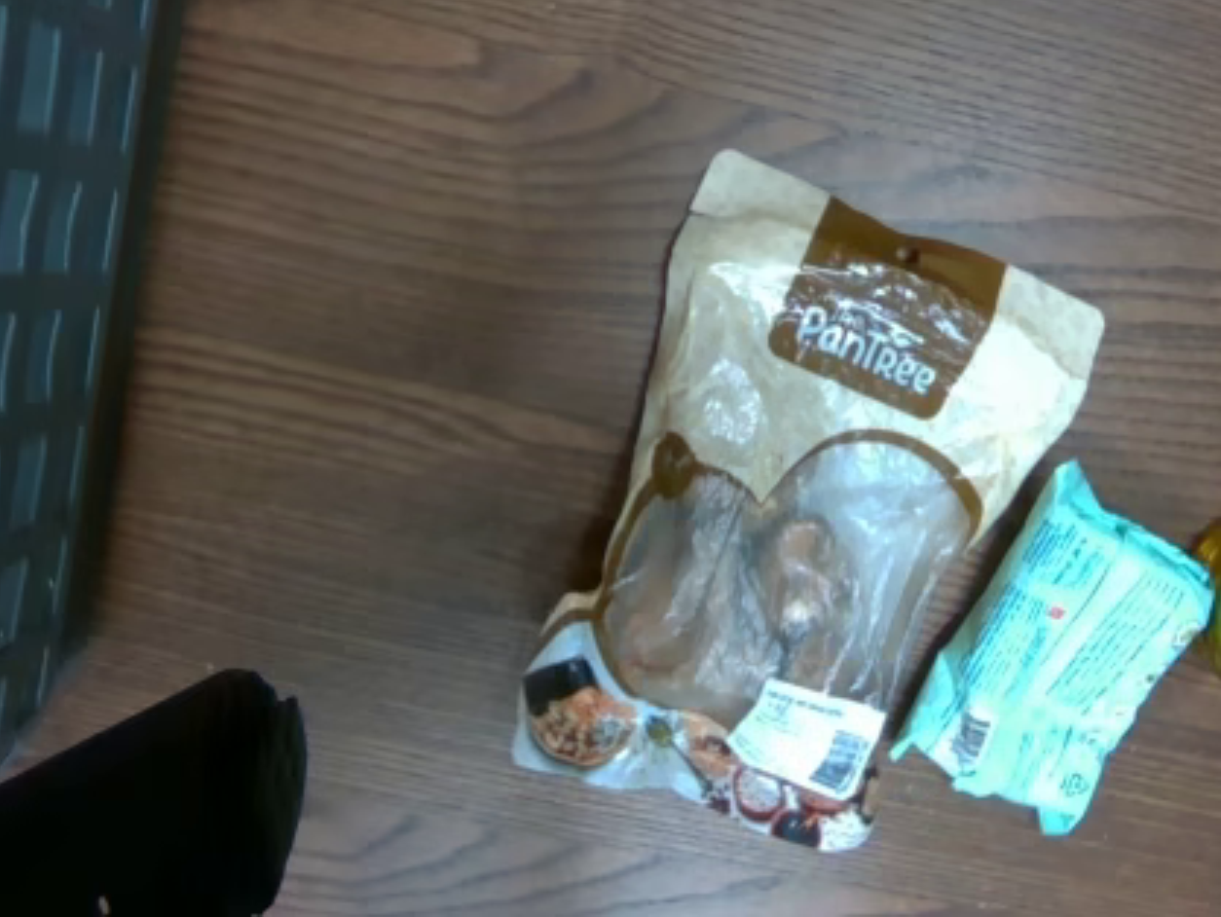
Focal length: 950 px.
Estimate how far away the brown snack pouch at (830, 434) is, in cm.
33.6
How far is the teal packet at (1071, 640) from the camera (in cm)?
35.0
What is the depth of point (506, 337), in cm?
34.1
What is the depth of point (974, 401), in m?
0.34
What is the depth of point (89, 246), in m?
0.27
